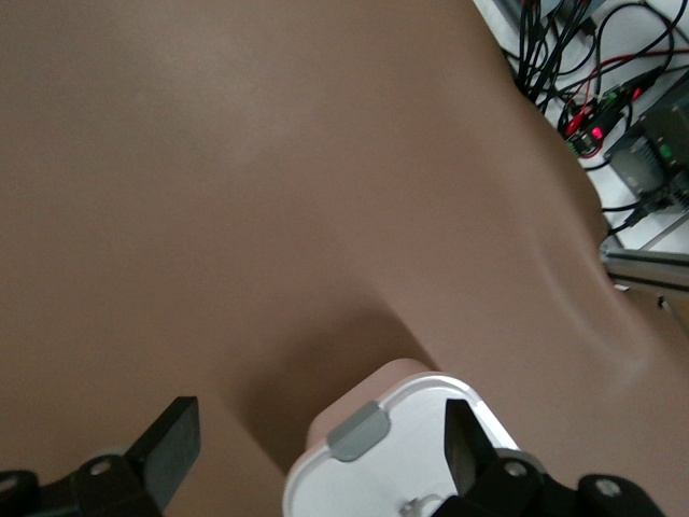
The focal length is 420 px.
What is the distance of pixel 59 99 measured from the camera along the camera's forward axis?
50.3cm

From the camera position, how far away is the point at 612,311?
1.941ft

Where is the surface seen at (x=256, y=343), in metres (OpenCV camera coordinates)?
(-0.121, 0.106, 0.554)

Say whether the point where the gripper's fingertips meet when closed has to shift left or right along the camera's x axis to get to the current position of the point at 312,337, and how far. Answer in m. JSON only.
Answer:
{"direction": "left", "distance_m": 0.037}

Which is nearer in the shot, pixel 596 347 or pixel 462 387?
pixel 462 387

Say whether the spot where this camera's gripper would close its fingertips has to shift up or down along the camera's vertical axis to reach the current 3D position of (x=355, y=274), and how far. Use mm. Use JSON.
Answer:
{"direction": "up", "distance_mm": 48}

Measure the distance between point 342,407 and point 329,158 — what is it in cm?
31.4

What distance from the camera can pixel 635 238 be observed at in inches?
23.49

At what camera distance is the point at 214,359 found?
1.804 feet

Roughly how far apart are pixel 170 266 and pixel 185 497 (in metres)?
0.315

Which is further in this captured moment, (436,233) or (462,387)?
(436,233)

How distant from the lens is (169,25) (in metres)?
0.508

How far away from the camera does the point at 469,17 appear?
0.546m

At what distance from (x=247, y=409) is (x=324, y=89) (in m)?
0.433

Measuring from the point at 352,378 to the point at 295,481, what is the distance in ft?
0.575

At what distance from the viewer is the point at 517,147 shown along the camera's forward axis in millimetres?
565

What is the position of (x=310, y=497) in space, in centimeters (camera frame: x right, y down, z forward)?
(-3.8, 23.8, 42.1)

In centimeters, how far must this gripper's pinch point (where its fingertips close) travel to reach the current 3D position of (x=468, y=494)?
8.4

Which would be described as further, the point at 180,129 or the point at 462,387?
the point at 180,129

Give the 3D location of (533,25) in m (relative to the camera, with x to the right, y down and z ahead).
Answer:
(0.243, -0.311, 0.541)

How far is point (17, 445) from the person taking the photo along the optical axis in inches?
21.04

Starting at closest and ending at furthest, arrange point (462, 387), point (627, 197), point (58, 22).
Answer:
point (462, 387)
point (58, 22)
point (627, 197)

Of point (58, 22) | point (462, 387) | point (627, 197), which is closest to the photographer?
point (462, 387)

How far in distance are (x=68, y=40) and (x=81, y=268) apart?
27.6 centimetres

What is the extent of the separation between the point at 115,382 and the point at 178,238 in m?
0.206

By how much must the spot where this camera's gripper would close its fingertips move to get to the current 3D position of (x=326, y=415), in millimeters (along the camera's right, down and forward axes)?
(-17, 131, 365)

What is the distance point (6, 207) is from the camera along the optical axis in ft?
1.666
